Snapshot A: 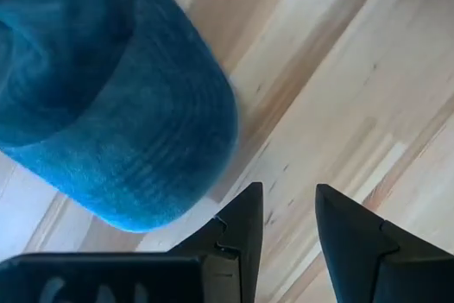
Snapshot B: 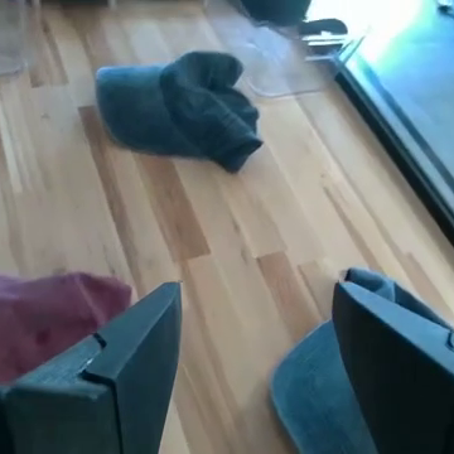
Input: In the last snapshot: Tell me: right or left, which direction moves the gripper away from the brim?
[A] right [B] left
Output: [B] left
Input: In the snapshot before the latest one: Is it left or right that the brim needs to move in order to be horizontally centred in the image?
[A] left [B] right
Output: [B] right
